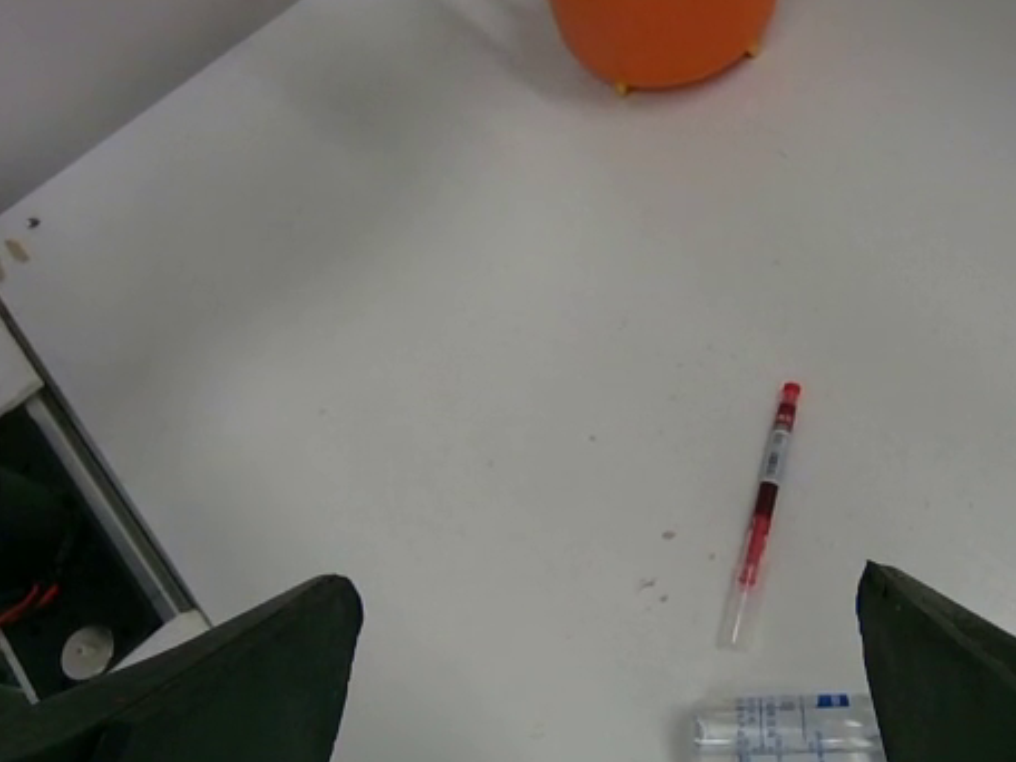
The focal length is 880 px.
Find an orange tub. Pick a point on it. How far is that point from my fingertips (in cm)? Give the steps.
Where the fingertips would meet: pixel (606, 590), depth ≈ 14.9 cm
Orange tub: pixel (660, 12), depth ≈ 49.6 cm
Ahead = object depth − fingertip depth = 49.6 − 14.9 = 34.7 cm
Right of the fingertips ≈ 1.8 cm
Down from the fingertips ≈ -28.2 cm
Total distance = √(ahead² + right² + down²) = √(34.7² + 1.8² + (-28.2)²) = 44.8 cm
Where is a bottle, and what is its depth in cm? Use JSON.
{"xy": [798, 731], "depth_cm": 36.6}
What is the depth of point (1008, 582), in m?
0.40
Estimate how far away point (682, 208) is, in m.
0.53
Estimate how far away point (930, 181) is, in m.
0.50
